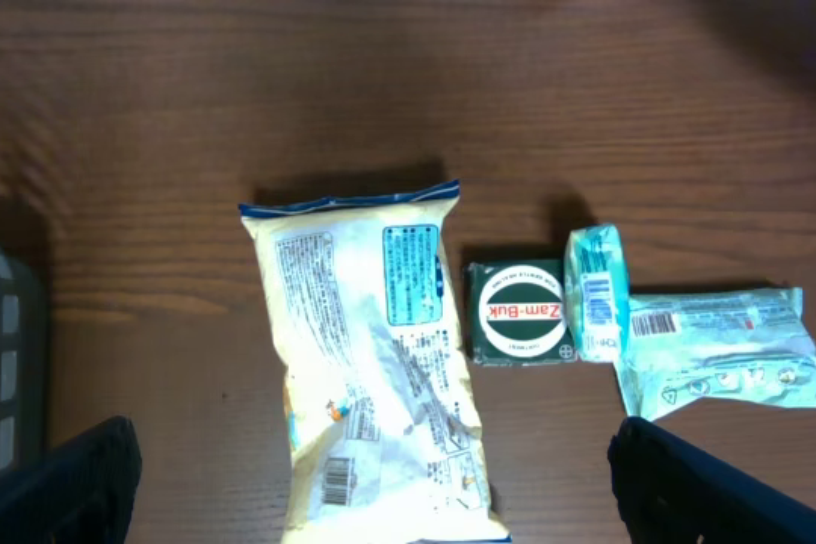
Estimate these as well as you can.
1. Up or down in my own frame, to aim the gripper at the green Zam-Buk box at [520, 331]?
down
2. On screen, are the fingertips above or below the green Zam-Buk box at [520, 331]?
below
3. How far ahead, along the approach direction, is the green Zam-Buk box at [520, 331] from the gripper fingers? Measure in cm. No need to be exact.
18
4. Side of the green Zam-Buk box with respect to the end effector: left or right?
right
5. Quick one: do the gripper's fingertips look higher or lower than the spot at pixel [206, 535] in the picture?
higher
